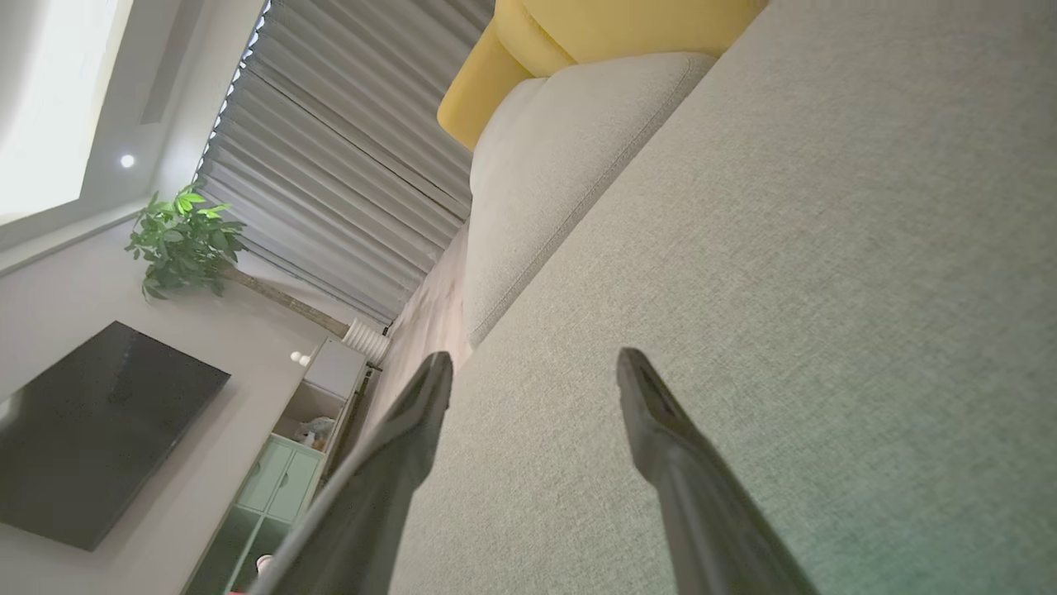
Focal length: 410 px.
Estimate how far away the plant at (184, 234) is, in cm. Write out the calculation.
Real size ≈ 72.9 cm
Edges: (183, 188), (187, 288)
Size in the image = √((187 - 183)² + (288 - 188)²) = 100 px
Distance = focal length × real size / size in the image = 410 × 72.9 / 100 = 298.9 cm
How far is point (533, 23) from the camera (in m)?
1.367
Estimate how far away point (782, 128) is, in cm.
22.4
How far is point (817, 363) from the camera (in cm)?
14.7
